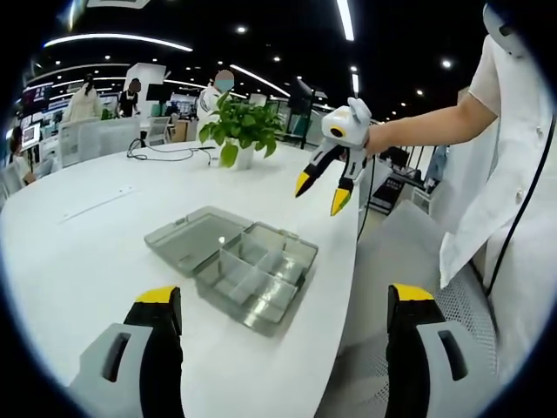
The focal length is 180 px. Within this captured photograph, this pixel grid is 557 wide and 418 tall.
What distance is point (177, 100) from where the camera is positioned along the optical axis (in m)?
3.857

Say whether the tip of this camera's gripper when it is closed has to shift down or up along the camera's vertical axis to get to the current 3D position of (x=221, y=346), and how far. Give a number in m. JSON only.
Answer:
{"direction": "down", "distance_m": 0.092}

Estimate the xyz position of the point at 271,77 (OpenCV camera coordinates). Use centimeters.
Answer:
(-33.0, -369.6, 427.8)

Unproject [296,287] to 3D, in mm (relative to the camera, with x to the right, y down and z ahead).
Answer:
(15, 91, 194)

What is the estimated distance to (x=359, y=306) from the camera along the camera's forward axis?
0.240 m

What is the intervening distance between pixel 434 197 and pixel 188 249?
2.684 metres

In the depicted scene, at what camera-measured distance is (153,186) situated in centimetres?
43.4

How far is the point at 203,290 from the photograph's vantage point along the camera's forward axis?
18.6cm

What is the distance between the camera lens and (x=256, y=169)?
30.97 inches

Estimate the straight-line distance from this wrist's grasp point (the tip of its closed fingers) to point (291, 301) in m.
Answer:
0.109

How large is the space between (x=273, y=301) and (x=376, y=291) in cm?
16.1

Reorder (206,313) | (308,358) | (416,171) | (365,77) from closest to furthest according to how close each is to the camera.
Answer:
(308,358), (206,313), (416,171), (365,77)

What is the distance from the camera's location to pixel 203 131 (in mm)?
601

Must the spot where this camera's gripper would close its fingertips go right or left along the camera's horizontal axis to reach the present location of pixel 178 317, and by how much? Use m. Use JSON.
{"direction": "left", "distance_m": 0.062}

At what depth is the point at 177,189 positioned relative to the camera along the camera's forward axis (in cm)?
45.4

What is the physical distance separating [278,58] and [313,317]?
4.909 meters

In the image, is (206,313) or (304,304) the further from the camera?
(304,304)

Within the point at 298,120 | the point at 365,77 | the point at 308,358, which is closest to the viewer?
the point at 308,358

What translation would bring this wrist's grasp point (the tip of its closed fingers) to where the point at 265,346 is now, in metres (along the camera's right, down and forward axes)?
(-0.023, 0.096, 0.046)

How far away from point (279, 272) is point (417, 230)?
24.6 centimetres

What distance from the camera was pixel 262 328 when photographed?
0.599 ft

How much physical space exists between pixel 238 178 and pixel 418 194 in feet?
8.210

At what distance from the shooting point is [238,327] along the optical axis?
176mm

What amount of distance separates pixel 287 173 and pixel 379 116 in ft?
17.944

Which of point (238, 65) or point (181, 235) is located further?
point (238, 65)

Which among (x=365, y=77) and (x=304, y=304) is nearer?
(x=304, y=304)

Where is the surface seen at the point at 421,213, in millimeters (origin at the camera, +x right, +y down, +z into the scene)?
(258, 11, 269)
